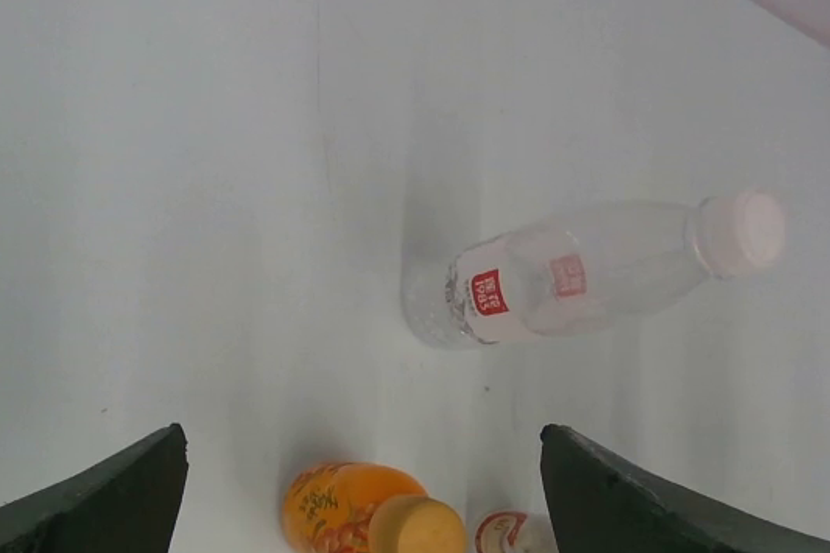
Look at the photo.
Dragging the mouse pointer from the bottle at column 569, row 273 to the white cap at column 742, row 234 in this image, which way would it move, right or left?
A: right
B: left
A
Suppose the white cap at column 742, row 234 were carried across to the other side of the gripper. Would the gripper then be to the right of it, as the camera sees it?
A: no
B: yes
B
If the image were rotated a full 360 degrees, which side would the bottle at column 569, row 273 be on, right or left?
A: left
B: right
B
